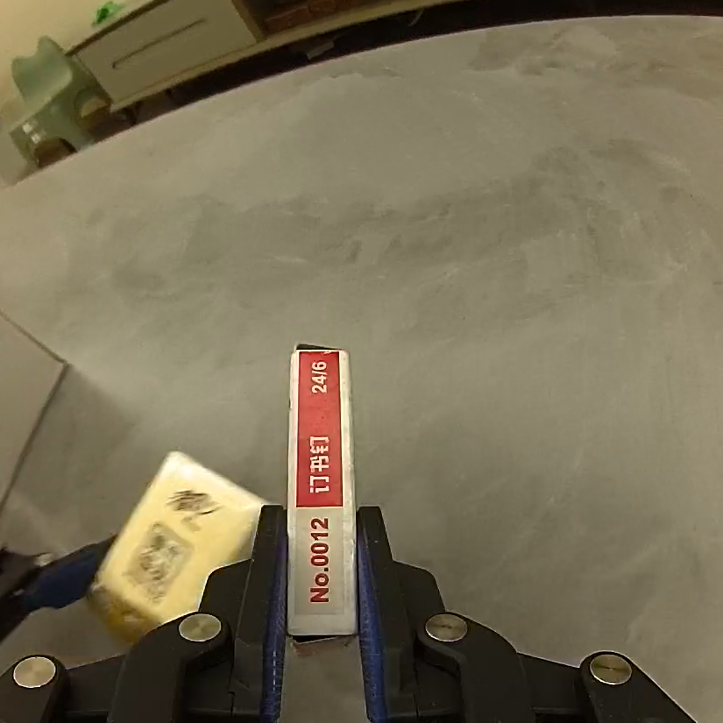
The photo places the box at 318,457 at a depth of 12.1 cm.
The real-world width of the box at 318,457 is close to 1.4 cm.
